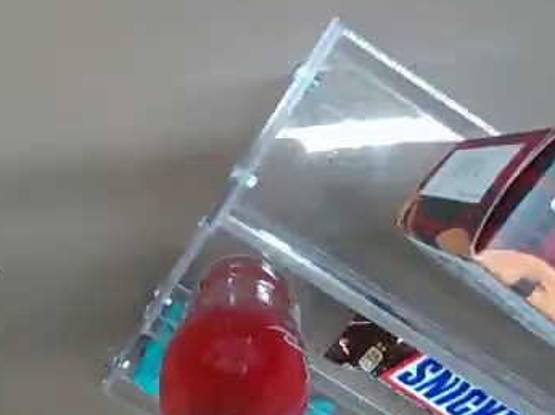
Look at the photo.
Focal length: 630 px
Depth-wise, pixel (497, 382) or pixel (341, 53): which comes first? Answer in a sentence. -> Pixel (341, 53) is nearer.
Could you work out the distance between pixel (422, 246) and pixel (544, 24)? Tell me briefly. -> Roughly 9.1 inches in a straight line.
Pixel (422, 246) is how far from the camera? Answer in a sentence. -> I'd estimate 8.6 inches.
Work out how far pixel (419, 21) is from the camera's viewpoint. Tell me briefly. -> Depth: 15.0 inches.
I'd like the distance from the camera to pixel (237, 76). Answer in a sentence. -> I'd estimate 14.9 inches.
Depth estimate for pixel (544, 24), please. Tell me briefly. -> Around 15.1 inches.
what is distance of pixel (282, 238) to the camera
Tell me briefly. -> Depth: 9.2 inches.
